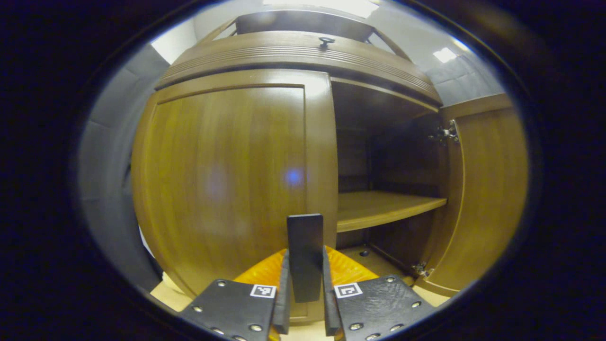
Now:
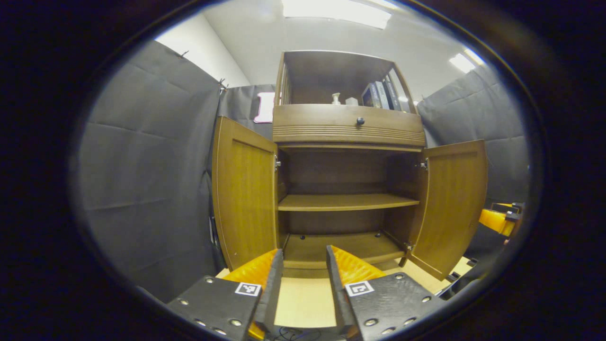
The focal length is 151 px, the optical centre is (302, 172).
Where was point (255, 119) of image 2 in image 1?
hidden
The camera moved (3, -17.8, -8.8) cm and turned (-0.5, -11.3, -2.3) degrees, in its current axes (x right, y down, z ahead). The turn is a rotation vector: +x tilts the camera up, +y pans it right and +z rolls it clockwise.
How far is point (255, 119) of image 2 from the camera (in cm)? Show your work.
Match in image 1: hidden, so can't triangulate
Estimated depth ≈ 44.9 cm
